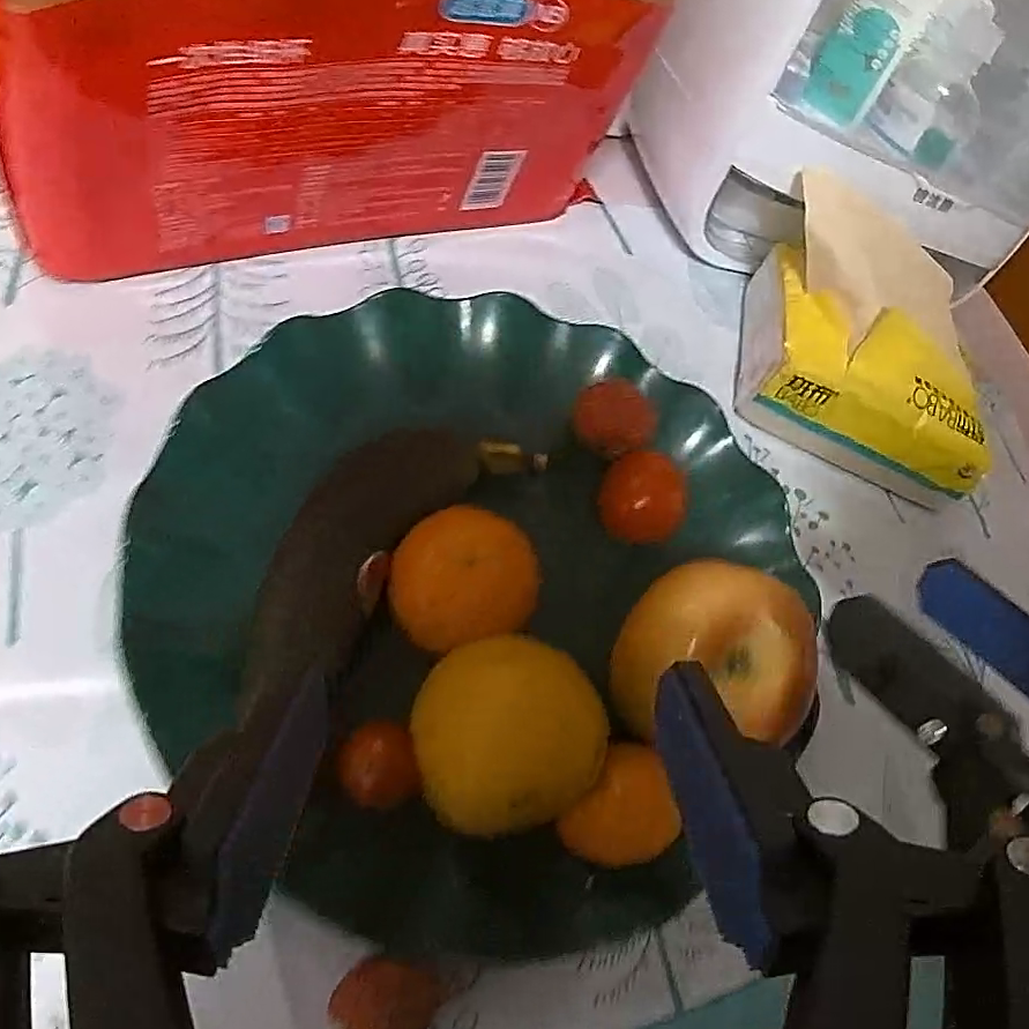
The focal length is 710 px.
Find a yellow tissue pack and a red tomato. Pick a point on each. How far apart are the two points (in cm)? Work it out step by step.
Yellow tissue pack: pixel (852, 368), depth ≈ 28.5 cm
Red tomato: pixel (641, 493), depth ≈ 25.2 cm
Difference across the image ≈ 12.4 cm
Depth difference = 28.5 − 25.2 = 3.3 cm
Distance = √(difference across the image² + depth difference²) = √(12.4² + 3.3²) = 12.8 cm
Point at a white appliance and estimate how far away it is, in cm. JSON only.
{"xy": [885, 30], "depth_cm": 30.4}
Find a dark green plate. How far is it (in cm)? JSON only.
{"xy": [493, 368], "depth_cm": 28.6}
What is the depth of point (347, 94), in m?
0.23
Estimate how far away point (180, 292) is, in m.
0.28
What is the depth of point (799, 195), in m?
0.30
